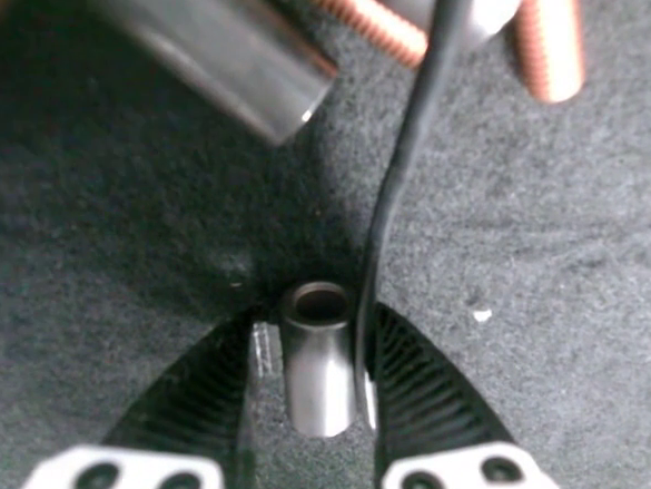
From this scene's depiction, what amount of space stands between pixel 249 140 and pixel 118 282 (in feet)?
0.200

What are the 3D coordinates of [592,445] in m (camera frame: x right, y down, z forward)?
(0.109, 0.082, 0.201)

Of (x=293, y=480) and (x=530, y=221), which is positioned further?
(x=293, y=480)

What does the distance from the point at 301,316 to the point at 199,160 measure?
0.049m

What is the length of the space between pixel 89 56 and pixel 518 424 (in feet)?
0.610

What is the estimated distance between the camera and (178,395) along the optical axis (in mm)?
93

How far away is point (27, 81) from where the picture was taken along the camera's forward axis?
12.1 centimetres

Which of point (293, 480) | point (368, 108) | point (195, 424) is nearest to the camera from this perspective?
point (195, 424)

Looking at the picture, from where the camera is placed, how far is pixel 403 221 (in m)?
0.142

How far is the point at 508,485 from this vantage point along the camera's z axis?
73 mm

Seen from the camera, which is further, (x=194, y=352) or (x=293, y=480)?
(x=293, y=480)

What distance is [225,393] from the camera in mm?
96

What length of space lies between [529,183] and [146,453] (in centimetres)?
11.2

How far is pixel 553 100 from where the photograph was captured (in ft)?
0.403

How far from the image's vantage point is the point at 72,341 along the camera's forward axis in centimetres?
16.5

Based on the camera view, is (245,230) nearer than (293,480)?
Yes

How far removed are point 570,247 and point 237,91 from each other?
107 mm

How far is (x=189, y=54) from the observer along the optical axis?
96 millimetres

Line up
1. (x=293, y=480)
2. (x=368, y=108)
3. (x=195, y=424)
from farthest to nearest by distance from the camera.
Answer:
(x=293, y=480), (x=368, y=108), (x=195, y=424)

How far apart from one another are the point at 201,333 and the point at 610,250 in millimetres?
129

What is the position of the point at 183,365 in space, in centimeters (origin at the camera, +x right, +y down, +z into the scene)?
(-2.8, 2.4, 10.2)

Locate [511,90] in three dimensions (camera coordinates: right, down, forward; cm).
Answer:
(4.6, -3.8, 12.2)

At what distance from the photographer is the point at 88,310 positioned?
0.518ft
